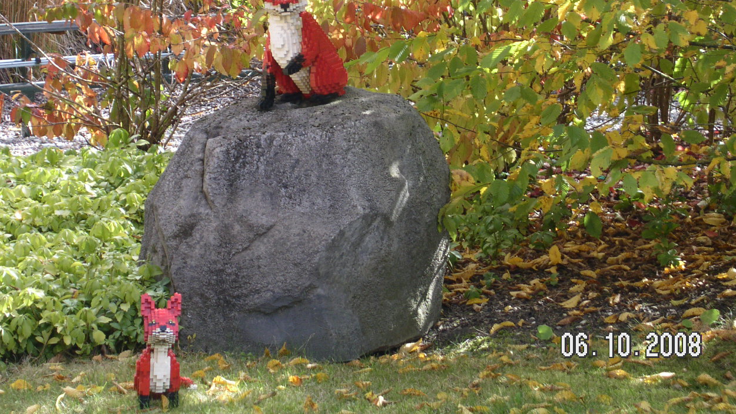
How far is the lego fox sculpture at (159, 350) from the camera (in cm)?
728.0
